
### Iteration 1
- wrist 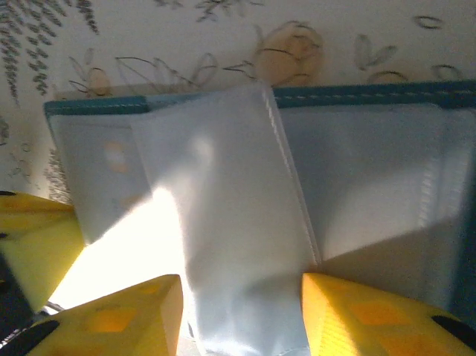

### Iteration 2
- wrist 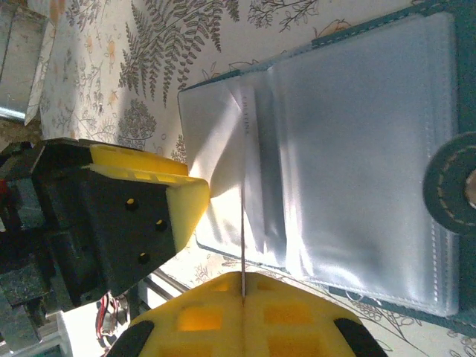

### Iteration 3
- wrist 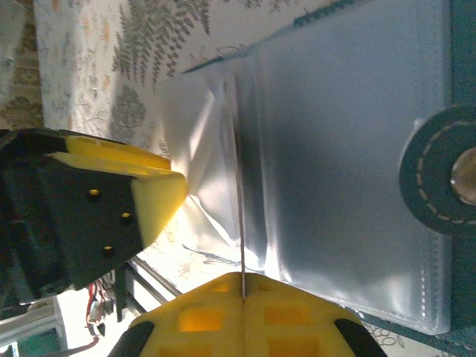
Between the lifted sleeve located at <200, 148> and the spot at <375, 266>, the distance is 3.7 inches.
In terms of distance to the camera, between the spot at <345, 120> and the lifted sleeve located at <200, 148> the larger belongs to the lifted sleeve located at <200, 148>.
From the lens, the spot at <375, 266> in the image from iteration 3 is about 3.6 inches away.
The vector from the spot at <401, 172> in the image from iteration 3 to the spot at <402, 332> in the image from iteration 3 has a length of 2.0 inches.
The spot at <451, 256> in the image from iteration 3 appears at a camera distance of 3.1 inches.
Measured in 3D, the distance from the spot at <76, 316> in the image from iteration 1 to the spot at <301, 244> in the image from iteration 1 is 2.4 inches.
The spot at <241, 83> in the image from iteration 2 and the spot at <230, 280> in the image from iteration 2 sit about 3.6 inches from each other.
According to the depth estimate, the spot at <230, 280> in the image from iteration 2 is 3.3 inches from the camera.
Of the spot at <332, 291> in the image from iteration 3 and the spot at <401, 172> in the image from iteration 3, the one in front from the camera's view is the spot at <401, 172> in the image from iteration 3.
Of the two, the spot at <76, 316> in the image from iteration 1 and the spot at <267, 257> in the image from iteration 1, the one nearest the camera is the spot at <76, 316> in the image from iteration 1.
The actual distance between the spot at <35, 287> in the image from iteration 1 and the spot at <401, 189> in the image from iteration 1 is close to 5.2 inches.
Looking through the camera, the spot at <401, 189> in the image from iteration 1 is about 2.8 inches away.
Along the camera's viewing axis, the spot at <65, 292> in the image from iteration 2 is 4.9 inches out.
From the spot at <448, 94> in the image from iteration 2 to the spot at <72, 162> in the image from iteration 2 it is 6.8 inches.
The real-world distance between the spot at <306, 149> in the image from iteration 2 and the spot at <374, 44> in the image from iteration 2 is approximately 1.7 inches.
